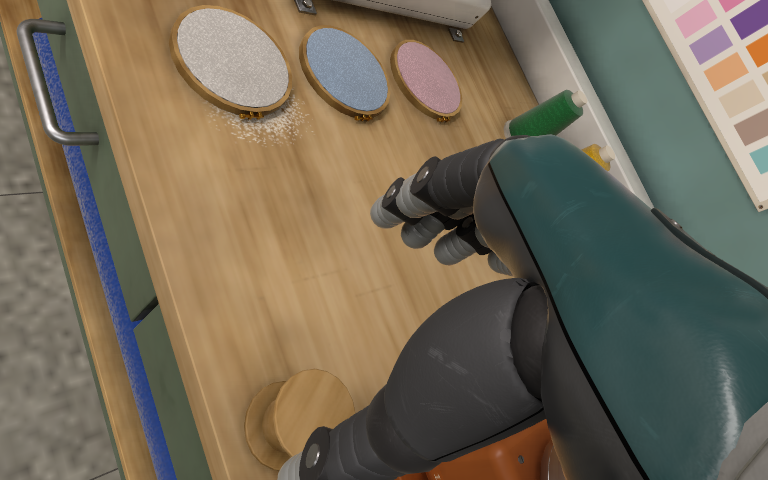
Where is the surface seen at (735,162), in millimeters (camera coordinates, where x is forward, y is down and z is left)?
(734, -109, -495)

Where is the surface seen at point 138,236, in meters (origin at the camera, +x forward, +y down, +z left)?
(0.437, -0.003, 0.206)

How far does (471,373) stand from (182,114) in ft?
1.356

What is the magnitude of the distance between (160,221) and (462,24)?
57.8cm

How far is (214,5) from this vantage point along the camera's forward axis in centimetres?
51.3

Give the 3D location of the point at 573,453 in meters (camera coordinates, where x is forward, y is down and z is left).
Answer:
(0.080, 0.033, -0.029)

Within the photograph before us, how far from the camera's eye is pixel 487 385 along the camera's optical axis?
0.098m

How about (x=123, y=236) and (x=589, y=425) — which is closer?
(x=589, y=425)

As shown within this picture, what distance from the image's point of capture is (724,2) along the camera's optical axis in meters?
0.716

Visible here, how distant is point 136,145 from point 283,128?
0.467 ft

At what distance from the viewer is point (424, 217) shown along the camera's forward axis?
0.718 feet

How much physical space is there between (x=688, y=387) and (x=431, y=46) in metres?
0.729

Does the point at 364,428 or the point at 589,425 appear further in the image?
the point at 364,428

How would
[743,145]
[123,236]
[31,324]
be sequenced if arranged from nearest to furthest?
[123,236], [743,145], [31,324]

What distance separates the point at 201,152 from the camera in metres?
0.440

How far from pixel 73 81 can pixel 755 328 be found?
1.901 feet

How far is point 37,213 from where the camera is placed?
1.102m

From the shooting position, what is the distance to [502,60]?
2.806 feet

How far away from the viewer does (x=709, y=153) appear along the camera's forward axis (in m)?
0.758

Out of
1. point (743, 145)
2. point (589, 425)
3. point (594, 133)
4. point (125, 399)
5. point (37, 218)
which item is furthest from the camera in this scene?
point (37, 218)

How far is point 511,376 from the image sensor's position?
0.095 meters

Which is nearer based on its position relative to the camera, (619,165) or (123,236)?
(123,236)

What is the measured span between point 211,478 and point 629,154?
0.756 meters
